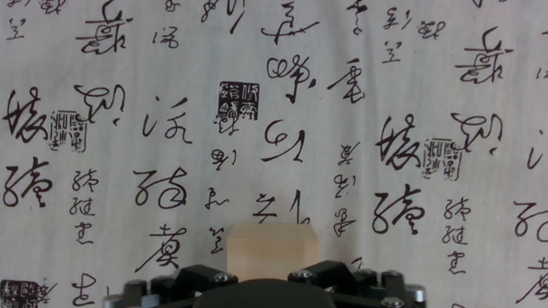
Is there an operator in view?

No.

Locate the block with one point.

272,247

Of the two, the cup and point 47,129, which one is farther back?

Not in the image.

